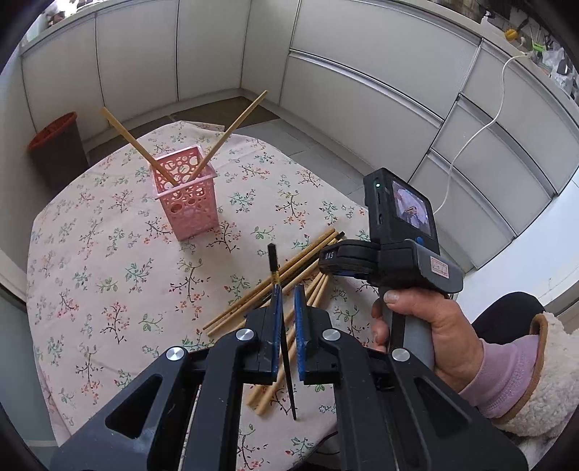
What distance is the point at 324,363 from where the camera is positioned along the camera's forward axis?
67 millimetres

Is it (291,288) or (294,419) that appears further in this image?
(291,288)

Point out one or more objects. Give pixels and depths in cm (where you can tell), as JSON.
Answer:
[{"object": "floral tablecloth", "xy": [108, 275], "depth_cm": 23.8}, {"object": "black chopstick", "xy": [271, 255]}, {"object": "pink perforated basket", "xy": [188, 202], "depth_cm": 24.8}, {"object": "red-rimmed bin", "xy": [58, 144]}]

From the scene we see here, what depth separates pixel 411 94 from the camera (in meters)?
0.52

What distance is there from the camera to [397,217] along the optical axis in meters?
0.17

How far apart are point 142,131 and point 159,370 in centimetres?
122.7

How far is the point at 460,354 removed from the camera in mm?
104

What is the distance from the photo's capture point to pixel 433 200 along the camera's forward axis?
25.93 inches

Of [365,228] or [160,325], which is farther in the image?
[365,228]

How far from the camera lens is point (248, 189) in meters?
0.37

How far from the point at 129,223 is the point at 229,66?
45.96 inches

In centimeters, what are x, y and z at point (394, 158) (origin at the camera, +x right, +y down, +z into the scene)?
(37.7, -28.1, 70.5)

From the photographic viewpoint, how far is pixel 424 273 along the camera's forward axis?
12.7 cm

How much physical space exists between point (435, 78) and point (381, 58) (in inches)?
7.70

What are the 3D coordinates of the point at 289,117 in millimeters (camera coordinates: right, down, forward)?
(-4, -611, 1027)

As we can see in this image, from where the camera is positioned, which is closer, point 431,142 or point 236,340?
point 236,340

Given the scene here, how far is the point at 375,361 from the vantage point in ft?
0.23

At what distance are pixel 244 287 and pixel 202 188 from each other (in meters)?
0.13
